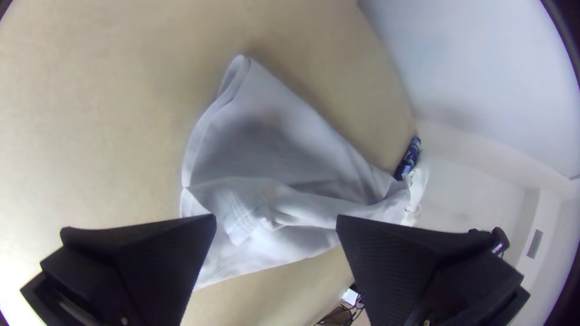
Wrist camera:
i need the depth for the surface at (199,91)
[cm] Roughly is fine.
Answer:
13 cm.
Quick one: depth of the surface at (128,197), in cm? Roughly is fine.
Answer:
11 cm.
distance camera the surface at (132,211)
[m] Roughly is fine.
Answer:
0.12 m.
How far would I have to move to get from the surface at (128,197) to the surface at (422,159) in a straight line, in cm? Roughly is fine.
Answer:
76 cm.
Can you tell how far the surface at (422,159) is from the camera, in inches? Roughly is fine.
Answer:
23 in.
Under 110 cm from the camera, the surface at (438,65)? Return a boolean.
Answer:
True
